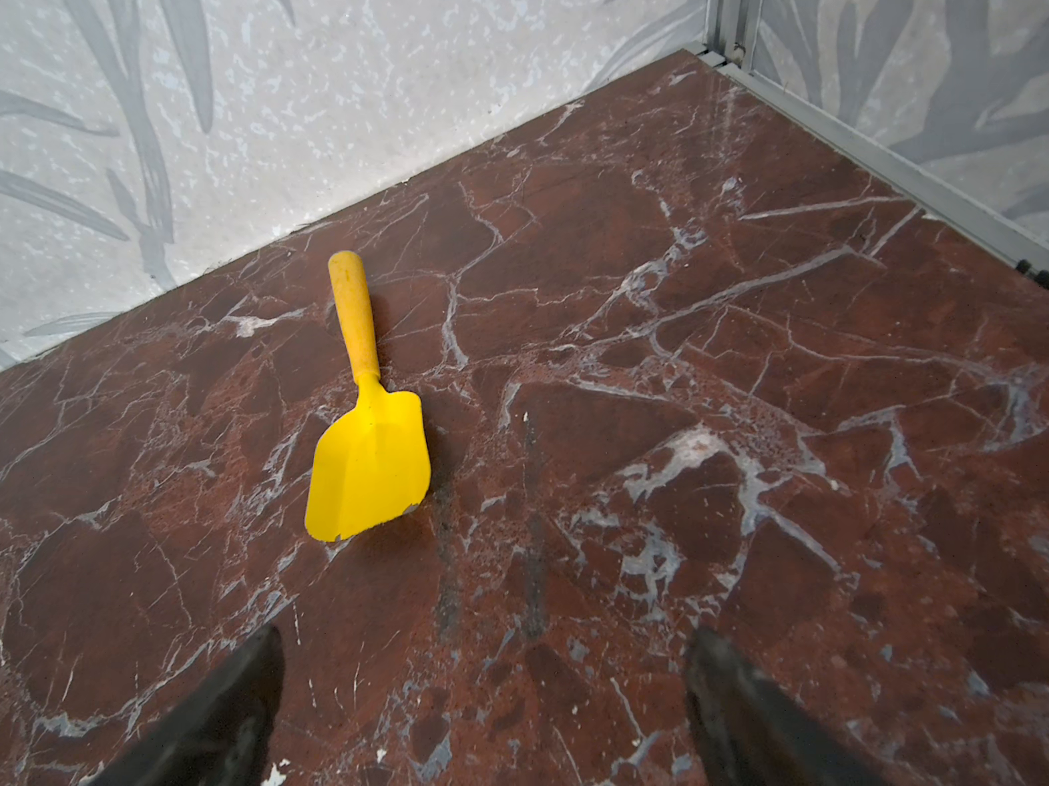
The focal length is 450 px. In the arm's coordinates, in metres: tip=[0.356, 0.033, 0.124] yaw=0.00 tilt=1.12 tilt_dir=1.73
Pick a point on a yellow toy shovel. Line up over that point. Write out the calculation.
Yellow toy shovel: at (370, 430)
Going straight down, the gripper lands at: (561, 692)
Error right in the image ≈ -0.097 m
Error up in the image ≈ 0.126 m
Image right, in the arm's axes = (cos(yaw), sin(yaw)) = (cos(0.00), sin(0.00)) = (1.000, 0.000)
Image up, in the arm's axes = (-sin(yaw), cos(yaw)) = (0.000, 1.000)
Move = error right × image right + error up × image up = -0.097 × (1.000, 0.000) + 0.126 × (0.000, 1.000) = (-0.097, 0.126) m
Goal = tip + move = (0.356, 0.033) + (-0.097, 0.126) = (0.259, 0.159) m
Distance to move = √((-0.097)² + 0.126²) = 0.159 m
Lined up before the move (within 0.02 m)? 0.159 ≥ 0.02, so no
